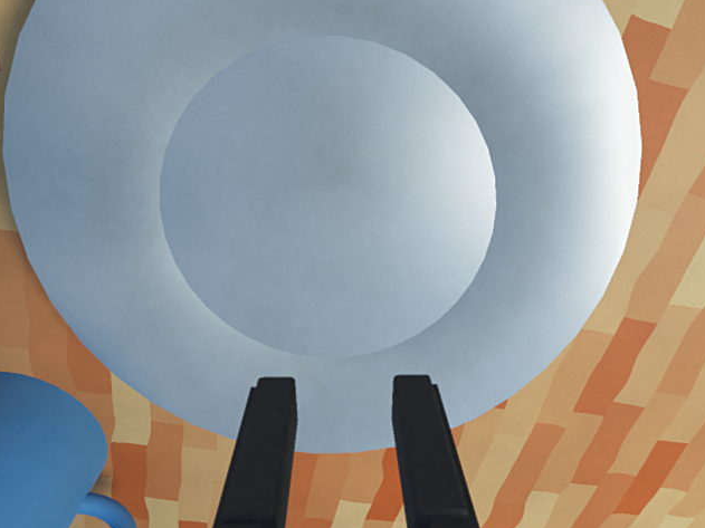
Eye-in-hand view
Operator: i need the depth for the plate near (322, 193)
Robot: roughly 18.0 cm
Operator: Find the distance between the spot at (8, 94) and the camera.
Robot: roughly 15.2 cm
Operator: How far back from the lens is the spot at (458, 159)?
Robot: roughly 17.6 cm
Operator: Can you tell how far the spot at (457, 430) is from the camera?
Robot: roughly 24.1 cm
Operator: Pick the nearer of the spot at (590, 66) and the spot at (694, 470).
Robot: the spot at (590, 66)
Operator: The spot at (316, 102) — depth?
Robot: roughly 16.6 cm
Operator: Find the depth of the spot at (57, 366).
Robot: roughly 21.8 cm
